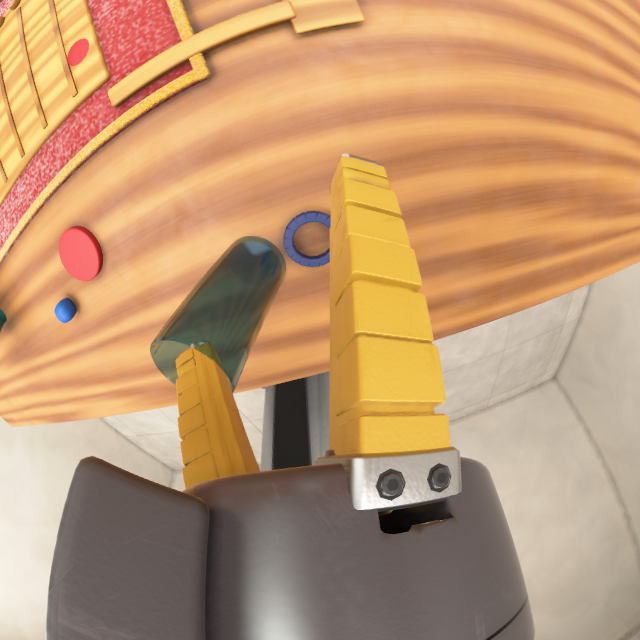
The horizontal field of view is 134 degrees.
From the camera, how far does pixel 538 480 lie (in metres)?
1.346

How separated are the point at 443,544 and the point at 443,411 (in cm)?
222.5

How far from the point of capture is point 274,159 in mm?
177

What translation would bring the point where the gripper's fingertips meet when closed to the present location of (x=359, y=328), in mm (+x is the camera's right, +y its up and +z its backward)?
(10, -4, 93)

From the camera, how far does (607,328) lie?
1132mm

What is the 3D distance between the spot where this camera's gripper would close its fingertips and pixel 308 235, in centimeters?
10.2

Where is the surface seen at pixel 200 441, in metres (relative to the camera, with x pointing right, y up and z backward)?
(-0.044, -0.045, -0.088)

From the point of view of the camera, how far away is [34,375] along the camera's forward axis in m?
0.305

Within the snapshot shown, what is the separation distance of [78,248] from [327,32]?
0.283m

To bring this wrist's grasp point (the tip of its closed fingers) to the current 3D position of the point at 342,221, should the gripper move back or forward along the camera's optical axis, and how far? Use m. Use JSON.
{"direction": "back", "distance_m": 0.074}

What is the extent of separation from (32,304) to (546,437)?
278.2 cm

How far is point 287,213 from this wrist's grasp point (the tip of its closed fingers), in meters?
0.106

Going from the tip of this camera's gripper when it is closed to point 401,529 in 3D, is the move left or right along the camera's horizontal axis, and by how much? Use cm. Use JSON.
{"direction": "right", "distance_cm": 2.0}

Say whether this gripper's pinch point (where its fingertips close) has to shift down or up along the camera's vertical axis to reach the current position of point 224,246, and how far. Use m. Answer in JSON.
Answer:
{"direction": "up", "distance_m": 0.059}

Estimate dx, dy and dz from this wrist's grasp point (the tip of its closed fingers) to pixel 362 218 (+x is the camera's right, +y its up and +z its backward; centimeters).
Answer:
(1.4, 2.2, 7.7)

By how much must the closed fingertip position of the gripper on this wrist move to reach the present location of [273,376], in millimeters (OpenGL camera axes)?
(-53, -71, -180)

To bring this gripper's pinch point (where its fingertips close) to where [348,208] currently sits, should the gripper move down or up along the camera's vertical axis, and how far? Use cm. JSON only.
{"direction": "up", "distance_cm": 2.5}

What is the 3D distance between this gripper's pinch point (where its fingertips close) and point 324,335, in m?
0.147

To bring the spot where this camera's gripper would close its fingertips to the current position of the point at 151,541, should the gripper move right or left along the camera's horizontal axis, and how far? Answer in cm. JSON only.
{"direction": "left", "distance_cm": 1.9}

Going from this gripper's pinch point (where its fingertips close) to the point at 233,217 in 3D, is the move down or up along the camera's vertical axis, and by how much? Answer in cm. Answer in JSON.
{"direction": "up", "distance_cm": 7.9}
